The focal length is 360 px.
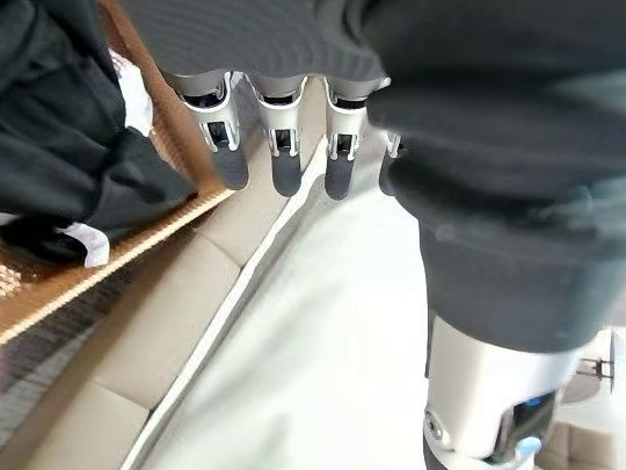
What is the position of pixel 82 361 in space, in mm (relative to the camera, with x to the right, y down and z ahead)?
(-269, 149, 415)

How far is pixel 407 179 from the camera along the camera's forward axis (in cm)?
6.4

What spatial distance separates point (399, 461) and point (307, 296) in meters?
0.245

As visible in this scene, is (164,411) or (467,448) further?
(164,411)

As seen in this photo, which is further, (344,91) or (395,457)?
(395,457)

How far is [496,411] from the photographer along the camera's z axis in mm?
68

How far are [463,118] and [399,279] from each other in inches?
19.80

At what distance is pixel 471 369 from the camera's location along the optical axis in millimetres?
65

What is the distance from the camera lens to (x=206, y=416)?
39.2cm

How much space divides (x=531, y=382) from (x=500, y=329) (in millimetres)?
14

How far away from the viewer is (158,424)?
1.319ft

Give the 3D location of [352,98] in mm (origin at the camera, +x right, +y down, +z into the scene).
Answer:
(13, -43, 121)

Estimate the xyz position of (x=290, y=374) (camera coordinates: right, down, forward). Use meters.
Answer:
(-0.026, 0.166, 0.420)

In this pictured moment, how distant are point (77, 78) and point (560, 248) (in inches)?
16.72

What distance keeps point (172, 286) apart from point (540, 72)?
0.470 m

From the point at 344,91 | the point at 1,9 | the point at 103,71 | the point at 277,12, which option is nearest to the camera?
the point at 277,12

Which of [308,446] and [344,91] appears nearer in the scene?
[344,91]

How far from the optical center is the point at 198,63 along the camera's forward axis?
93 mm

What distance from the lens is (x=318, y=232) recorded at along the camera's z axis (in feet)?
1.818

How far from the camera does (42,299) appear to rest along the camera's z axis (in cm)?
35.2

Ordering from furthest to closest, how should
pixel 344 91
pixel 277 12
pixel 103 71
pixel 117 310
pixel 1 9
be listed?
1. pixel 117 310
2. pixel 103 71
3. pixel 1 9
4. pixel 344 91
5. pixel 277 12

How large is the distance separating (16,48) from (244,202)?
11.65 inches

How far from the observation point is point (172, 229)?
0.440 meters
